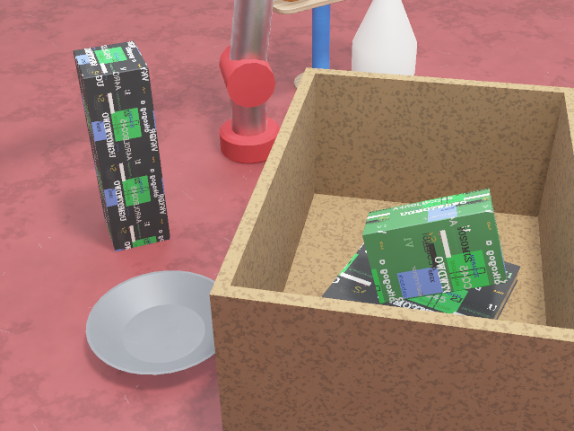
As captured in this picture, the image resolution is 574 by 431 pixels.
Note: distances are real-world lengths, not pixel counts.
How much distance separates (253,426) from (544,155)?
18.37 inches

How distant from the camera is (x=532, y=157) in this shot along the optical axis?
91.7 cm

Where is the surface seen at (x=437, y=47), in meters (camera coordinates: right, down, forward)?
(0.258, -0.289, 1.367)

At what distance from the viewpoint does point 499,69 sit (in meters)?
1.293

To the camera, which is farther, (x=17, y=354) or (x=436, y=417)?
(x=17, y=354)

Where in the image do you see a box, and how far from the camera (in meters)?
[124, 143], 0.850 meters

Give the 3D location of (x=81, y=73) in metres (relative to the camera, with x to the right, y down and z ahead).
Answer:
(-0.209, -0.144, 0.808)

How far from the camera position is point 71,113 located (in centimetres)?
119.7

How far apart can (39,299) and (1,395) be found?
134mm

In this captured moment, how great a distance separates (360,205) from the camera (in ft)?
3.242

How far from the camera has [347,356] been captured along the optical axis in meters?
0.617

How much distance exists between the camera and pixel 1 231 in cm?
96.2

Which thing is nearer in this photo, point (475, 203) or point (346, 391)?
point (346, 391)

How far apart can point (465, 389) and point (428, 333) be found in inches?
2.46

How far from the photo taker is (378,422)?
654 mm

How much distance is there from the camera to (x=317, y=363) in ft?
2.061

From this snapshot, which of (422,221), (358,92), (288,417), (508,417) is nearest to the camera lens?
(508,417)

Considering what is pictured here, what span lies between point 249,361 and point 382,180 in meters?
0.399
